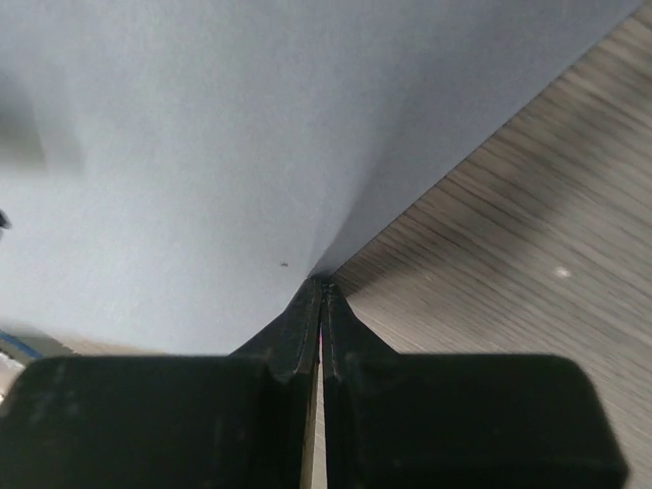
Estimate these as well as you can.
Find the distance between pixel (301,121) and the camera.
11.1 cm.

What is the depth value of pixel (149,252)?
18.1 cm.

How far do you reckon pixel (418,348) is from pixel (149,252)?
12.5 cm.

